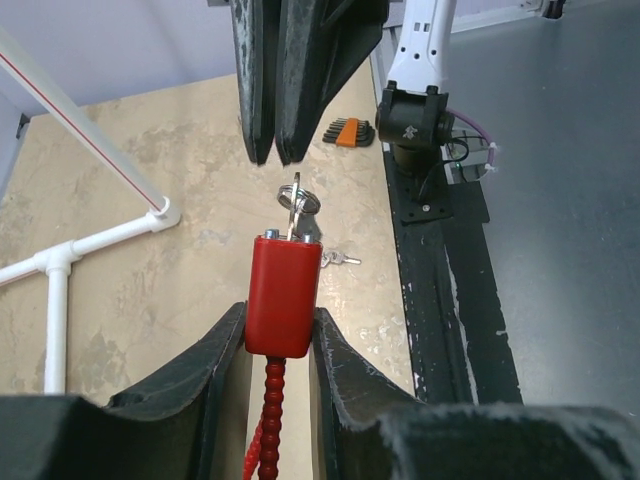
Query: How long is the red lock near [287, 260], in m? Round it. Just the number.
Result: 0.03
